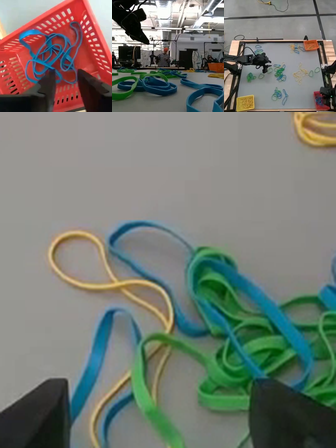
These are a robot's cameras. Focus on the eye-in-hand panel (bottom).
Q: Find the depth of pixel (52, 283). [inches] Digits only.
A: 10.5
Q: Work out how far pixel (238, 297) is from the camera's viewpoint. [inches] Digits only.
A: 10.3
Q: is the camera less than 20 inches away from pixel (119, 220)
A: yes
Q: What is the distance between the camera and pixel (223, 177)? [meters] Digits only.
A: 0.312
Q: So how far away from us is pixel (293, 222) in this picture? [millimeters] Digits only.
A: 298
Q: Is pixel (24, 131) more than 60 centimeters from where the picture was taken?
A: no
